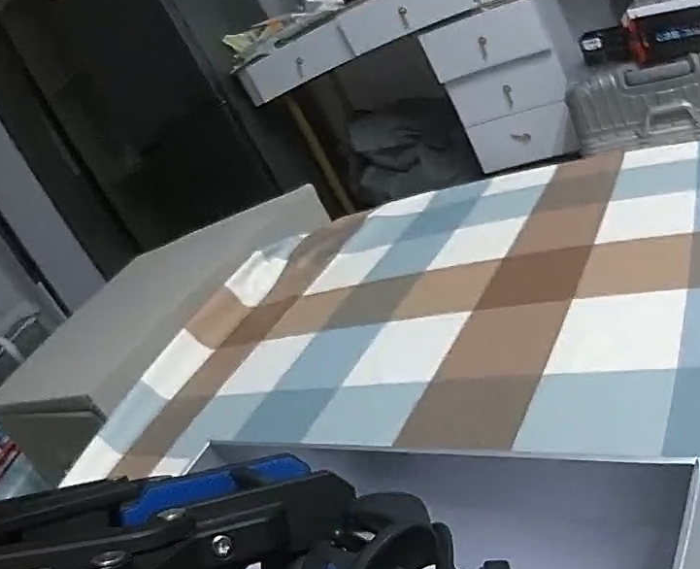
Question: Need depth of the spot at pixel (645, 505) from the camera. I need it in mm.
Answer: The depth is 122 millimetres.

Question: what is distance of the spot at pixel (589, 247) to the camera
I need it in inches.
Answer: 13.8 inches or so.

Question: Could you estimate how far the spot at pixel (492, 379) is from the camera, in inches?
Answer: That's 11.0 inches.

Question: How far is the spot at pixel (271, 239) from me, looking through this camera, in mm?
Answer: Estimated at 620 millimetres.

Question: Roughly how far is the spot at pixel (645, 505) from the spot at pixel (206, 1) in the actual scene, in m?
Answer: Just about 2.201 metres.

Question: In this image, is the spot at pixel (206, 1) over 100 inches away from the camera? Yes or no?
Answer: No

